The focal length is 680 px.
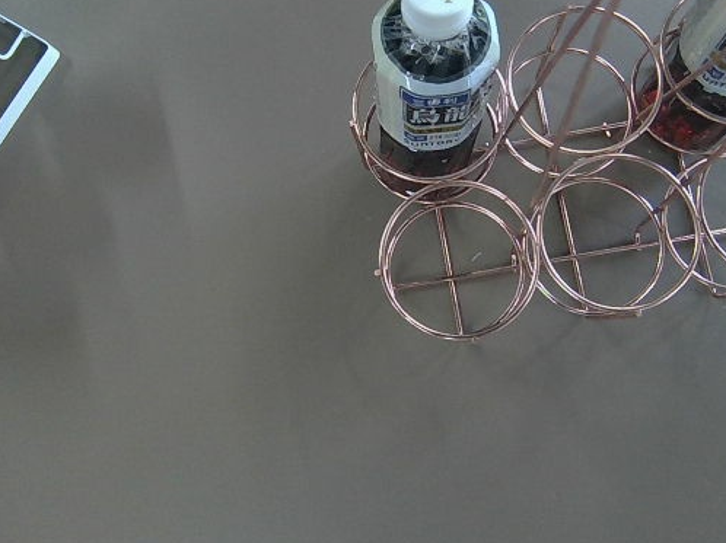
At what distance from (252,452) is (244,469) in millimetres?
13

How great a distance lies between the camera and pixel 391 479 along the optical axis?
0.47 m

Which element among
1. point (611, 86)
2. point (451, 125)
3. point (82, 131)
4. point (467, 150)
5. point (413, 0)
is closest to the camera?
point (413, 0)

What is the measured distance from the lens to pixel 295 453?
475 millimetres

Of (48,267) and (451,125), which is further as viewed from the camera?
(48,267)

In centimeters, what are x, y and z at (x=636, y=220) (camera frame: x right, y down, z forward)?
(19.3, -3.6, 47.0)

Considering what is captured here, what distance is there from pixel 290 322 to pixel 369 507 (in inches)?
5.41

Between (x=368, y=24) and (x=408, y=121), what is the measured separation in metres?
0.19

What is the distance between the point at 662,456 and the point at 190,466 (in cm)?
32.2

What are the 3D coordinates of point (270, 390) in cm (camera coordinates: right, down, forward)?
(-6.5, 8.4, 48.1)

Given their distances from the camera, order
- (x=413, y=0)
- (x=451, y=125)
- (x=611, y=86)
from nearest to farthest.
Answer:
(x=413, y=0), (x=451, y=125), (x=611, y=86)

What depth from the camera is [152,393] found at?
489mm

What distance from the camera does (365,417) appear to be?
0.47m

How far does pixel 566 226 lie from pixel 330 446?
0.23 m

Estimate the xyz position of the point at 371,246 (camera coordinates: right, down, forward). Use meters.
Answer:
(0.006, -0.018, 0.485)

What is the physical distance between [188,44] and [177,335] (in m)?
0.22

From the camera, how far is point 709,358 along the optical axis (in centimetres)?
45.5

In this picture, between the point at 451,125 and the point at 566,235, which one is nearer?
the point at 451,125

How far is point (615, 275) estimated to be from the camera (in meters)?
0.47

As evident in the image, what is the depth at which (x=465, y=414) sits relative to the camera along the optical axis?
467 millimetres

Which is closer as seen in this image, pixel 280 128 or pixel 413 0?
pixel 413 0

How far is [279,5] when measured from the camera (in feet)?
1.68

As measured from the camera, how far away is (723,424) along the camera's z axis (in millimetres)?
450
